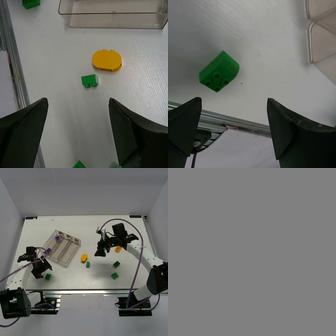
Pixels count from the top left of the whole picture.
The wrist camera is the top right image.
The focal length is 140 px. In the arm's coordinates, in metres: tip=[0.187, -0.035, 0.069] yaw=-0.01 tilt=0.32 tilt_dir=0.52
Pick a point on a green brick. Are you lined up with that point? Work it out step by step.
Green brick: at (219, 71)
Going straight down, the gripper lands at: (226, 79)
Error right in the picture ≈ -0.007 m
Error up in the picture ≈ 0.012 m
Picture right, in the arm's axes = (cos(yaw), sin(yaw)) = (cos(-0.01), sin(-0.01)) = (1.000, -0.010)
Picture up, in the arm's axes = (-sin(yaw), cos(yaw)) = (0.010, 1.000)
Move = error right × picture right + error up × picture up = -0.007 × (1.000, -0.010) + 0.012 × (0.010, 1.000) = (-0.007, 0.012) m
Goal = tip + move = (0.187, -0.035) + (-0.007, 0.012) = (0.180, -0.023) m
Length of the move = √((-0.007)² + 0.012²) = 0.014 m
Lined up (within 0.02 m)? 0.014 < 0.02, so yes
